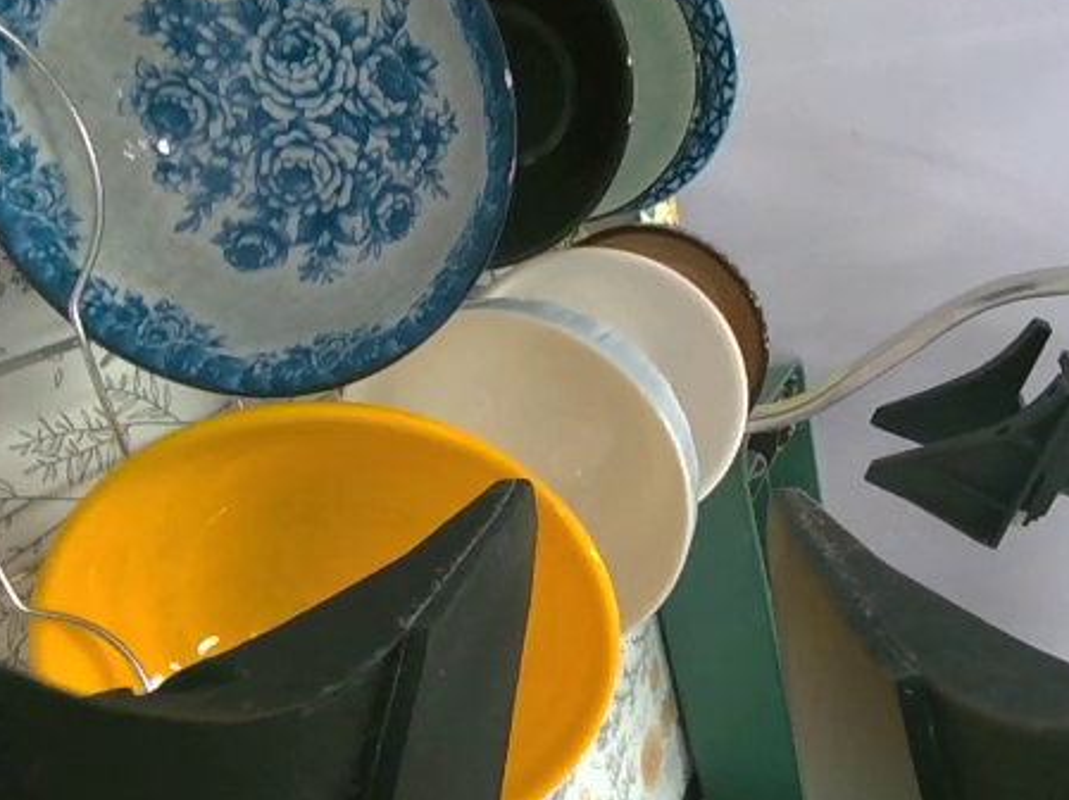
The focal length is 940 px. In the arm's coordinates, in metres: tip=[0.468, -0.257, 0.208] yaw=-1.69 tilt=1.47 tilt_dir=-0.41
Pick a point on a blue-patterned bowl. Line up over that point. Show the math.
Blue-patterned bowl: at (265, 32)
Spot straight below the gripper: (70, 556)
Gap right in the picture ≈ -0.004 m
Gap up in the picture ≈ 0.125 m
Picture right, in the arm's axes = (cos(yaw), sin(yaw)) = (cos(-1.69), sin(-1.69)) = (-0.119, -0.993)
Picture up, in the arm's axes = (-sin(yaw), cos(yaw)) = (0.993, -0.119)
Move = gap right · picture right + gap up · picture up = -0.004 · (-0.119, -0.993) + 0.125 · (0.993, -0.119) = (0.125, -0.011) m
Target = tip + move = (0.468, -0.257) + (0.125, -0.011) = (0.593, -0.268) m
Length of the move = √(0.125² + (-0.011)²) = 0.125 m
Lined up already (within 0.02 m)? 0.125 ≥ 0.02, so no
